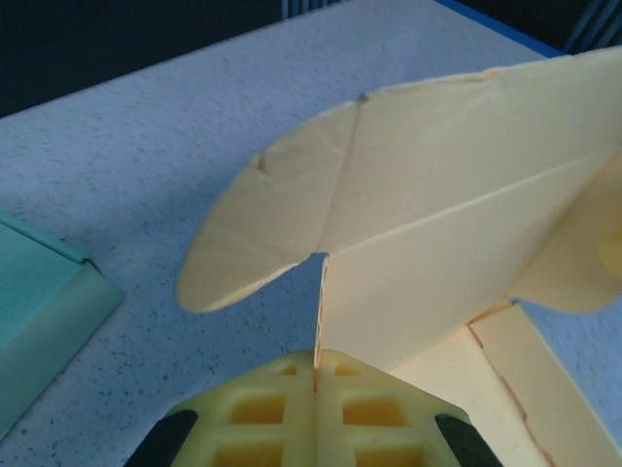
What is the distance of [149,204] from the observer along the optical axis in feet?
1.008

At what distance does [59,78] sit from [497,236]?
1.351 ft

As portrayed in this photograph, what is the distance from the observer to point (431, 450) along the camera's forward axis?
0.055 m

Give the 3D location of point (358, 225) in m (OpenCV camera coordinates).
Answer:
(0.011, -0.002, 0.085)

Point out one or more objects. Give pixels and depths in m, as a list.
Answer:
- box [437,224]: 0.106 m
- green slab [39,302]: 0.208 m

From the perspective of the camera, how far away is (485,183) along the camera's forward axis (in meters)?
0.104

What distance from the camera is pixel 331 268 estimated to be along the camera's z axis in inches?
3.61

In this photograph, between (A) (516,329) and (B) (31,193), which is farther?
(B) (31,193)

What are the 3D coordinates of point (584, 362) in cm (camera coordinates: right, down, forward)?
(19.1, 9.0, 26.1)

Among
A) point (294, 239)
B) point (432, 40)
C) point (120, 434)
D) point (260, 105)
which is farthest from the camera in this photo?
point (432, 40)

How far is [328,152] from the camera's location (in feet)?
0.212

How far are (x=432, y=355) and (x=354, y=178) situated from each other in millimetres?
193

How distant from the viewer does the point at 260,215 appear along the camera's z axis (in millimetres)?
68

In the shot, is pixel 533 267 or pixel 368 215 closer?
pixel 368 215

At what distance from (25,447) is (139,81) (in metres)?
0.342

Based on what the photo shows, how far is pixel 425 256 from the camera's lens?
117 mm

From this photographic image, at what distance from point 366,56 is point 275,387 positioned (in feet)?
1.558

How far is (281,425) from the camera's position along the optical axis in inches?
2.40
